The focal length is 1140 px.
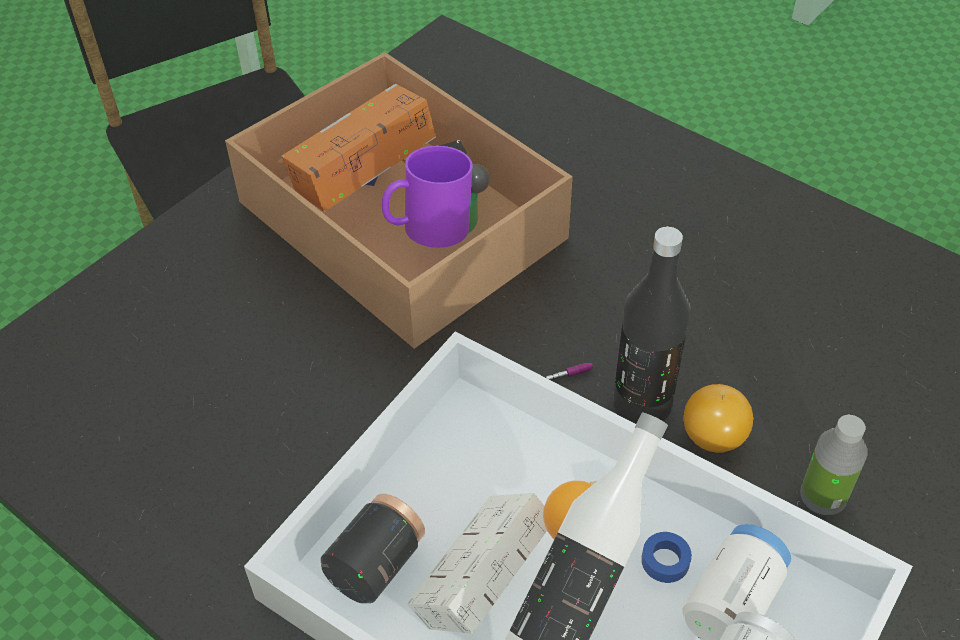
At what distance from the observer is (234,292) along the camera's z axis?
1.598 metres

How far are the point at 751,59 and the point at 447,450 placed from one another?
2405 millimetres

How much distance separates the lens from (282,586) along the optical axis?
1.216 meters

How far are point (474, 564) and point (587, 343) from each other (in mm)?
414

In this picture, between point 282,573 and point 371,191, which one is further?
point 371,191

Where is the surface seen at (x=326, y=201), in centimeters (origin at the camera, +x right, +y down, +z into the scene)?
(-21.4, -16.5, 158.4)

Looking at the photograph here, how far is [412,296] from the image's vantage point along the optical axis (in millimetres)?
1452

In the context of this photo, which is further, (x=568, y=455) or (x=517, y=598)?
(x=568, y=455)

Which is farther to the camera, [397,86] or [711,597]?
[397,86]

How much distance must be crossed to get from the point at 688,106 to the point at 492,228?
195.9 centimetres

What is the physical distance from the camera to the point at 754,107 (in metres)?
3.297

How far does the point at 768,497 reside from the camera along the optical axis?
128.0 cm

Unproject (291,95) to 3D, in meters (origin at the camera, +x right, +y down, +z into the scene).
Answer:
(-0.436, -0.519, 2.627)

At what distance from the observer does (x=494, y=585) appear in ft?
3.996

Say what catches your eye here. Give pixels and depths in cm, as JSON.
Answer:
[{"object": "bottle", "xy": [590, 548], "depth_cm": 113.5}, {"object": "box", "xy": [480, 563], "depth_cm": 121.3}]

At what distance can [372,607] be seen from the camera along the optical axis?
50.28 inches

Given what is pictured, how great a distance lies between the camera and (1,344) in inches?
60.66

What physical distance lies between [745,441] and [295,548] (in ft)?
1.861
